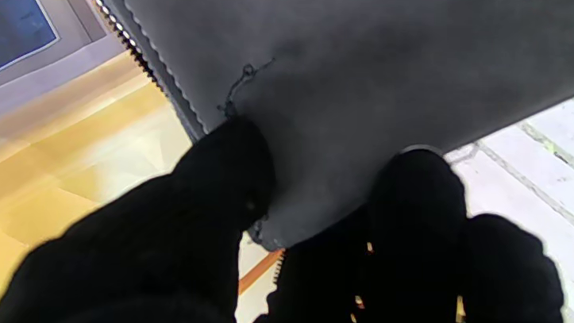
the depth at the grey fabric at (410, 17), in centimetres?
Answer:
about 12.8 cm
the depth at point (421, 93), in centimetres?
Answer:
about 13.2 cm
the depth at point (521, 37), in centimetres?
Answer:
about 13.1 cm
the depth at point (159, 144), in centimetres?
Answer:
about 52.3 cm
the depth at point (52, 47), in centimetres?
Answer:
about 56.1 cm
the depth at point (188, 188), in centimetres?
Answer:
about 8.6 cm
